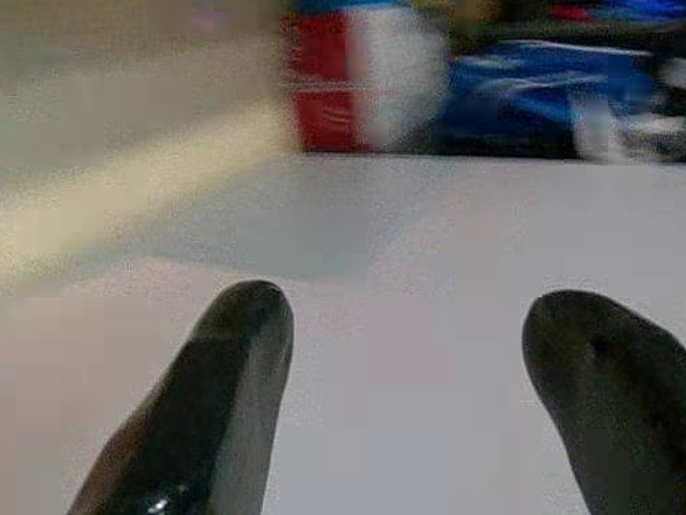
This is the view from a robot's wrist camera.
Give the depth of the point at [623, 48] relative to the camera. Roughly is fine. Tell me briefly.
The point at [623, 48] sits about 87 centimeters away.
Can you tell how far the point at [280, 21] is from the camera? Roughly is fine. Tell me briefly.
The camera is 86 centimeters from the point at [280, 21].
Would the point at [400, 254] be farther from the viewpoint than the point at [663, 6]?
No.
